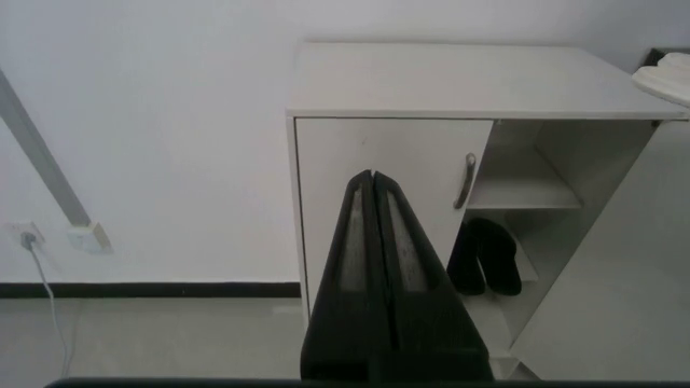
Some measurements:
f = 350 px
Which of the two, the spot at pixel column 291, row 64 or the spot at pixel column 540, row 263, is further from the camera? The spot at pixel column 540, row 263.
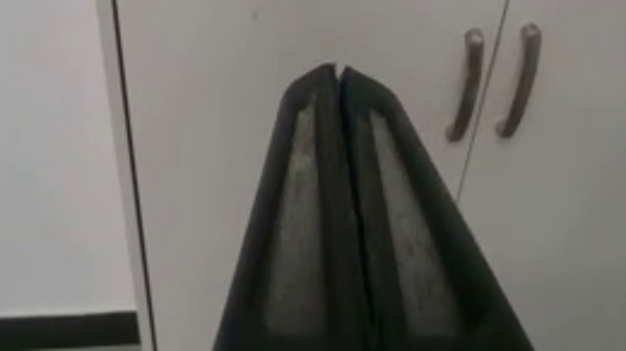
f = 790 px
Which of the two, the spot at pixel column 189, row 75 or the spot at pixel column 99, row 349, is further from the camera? The spot at pixel column 99, row 349.
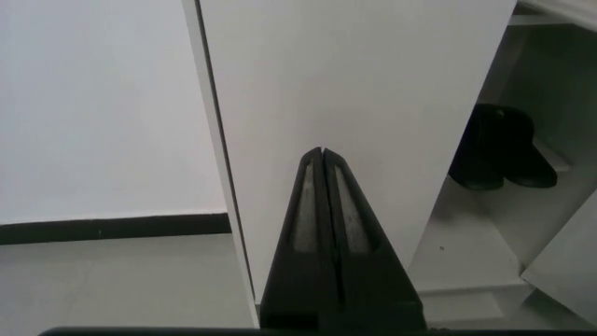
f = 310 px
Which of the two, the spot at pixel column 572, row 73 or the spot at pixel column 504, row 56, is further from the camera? The spot at pixel column 504, row 56.
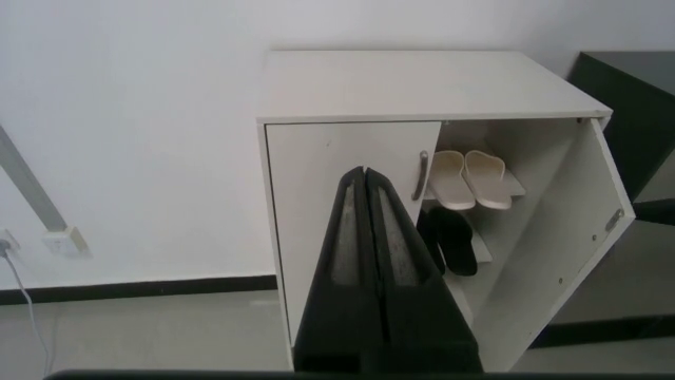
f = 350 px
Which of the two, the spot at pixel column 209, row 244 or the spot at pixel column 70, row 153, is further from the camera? The spot at pixel column 209, row 244.
